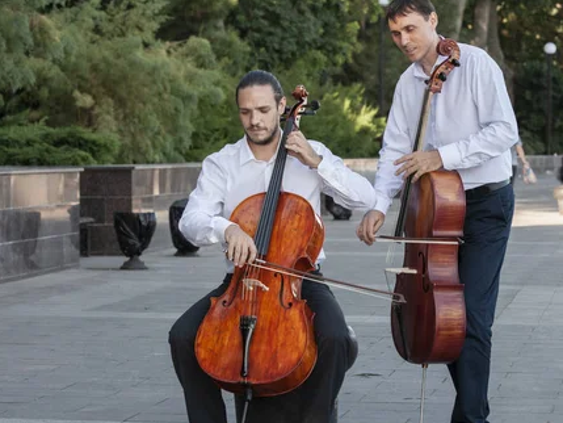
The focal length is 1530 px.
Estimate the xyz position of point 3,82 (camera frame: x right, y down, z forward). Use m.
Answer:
(-2.92, -1.36, 16.11)

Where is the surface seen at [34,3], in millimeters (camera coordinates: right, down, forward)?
(-2699, -2275, 16777)

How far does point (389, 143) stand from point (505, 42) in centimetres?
5892

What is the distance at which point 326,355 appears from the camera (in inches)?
222

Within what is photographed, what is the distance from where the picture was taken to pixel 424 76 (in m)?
6.07

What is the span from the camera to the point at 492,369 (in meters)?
8.54

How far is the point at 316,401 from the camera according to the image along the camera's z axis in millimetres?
5666

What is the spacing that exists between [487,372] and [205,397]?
113 centimetres

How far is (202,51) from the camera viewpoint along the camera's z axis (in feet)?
89.5

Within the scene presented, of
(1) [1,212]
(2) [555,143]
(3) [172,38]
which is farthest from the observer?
(2) [555,143]

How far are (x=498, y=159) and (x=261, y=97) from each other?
994mm

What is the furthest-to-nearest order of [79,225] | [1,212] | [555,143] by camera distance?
[555,143]
[79,225]
[1,212]

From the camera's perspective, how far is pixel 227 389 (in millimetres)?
5487

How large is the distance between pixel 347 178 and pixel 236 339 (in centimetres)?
87

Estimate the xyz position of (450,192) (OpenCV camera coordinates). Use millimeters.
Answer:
(622, -70, 5609)

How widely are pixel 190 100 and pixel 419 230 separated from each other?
18.6 m

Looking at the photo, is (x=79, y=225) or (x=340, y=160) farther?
(x=79, y=225)

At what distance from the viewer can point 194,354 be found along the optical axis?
5.68 m

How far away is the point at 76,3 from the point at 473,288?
2382 cm

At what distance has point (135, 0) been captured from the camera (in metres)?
26.4

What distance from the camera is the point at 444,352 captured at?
5.63 meters

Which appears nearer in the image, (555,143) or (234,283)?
(234,283)

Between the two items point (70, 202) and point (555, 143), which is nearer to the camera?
point (70, 202)
